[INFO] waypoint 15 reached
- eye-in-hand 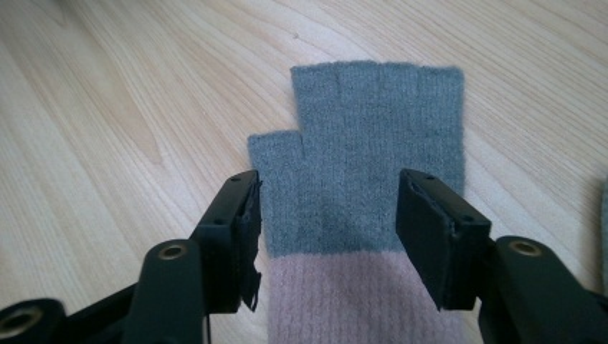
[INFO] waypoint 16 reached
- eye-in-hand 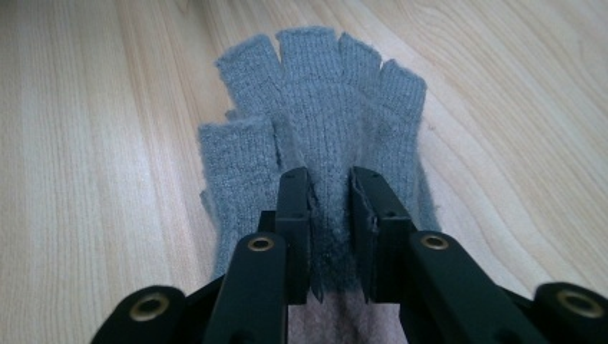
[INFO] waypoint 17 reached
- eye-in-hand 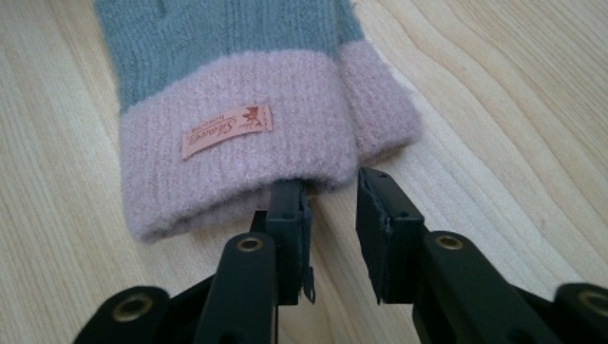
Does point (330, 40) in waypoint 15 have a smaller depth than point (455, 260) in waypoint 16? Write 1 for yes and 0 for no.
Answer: 0
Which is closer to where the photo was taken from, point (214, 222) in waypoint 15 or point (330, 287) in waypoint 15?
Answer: Point (214, 222) in waypoint 15.
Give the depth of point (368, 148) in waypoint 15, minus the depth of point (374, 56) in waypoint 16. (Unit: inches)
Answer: 1.3 inches.
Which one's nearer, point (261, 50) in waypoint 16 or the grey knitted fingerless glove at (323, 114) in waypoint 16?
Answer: The grey knitted fingerless glove at (323, 114) in waypoint 16.
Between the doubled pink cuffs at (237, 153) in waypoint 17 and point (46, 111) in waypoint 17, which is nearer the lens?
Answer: The doubled pink cuffs at (237, 153) in waypoint 17.
